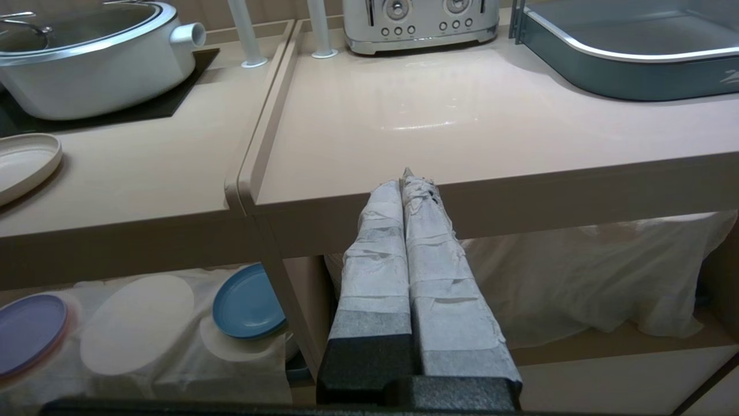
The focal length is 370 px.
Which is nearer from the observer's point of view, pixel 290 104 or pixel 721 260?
pixel 290 104

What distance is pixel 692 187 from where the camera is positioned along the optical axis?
432 mm

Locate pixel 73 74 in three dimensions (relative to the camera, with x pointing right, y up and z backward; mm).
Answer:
(-478, 216, -592)

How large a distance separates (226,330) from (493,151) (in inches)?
24.62

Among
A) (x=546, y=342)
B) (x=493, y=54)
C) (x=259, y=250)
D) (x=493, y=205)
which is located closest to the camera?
(x=493, y=205)

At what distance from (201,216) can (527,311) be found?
0.62 metres

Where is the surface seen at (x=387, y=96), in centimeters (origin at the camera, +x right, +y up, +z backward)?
(2.8, 18.0, -59.4)

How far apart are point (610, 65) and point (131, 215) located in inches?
25.06

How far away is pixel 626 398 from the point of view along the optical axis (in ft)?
2.80

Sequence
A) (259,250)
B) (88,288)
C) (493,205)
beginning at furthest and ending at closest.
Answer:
1. (88,288)
2. (259,250)
3. (493,205)

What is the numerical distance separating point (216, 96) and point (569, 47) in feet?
1.95

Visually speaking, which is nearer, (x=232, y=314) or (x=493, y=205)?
(x=493, y=205)

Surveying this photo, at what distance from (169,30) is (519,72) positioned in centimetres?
61.7

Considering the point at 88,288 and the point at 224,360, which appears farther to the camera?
the point at 88,288

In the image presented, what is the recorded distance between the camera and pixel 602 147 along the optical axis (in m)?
0.43

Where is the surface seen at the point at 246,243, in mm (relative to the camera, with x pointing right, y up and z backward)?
(-154, -43, -461)

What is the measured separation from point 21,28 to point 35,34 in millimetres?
22

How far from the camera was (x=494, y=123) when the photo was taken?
1.625 feet

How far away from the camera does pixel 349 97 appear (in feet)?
2.00

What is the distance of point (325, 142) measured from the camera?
507 mm

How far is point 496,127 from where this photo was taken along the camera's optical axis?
1.599 feet

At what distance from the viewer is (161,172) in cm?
49.5

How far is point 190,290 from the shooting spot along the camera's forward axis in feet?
2.81
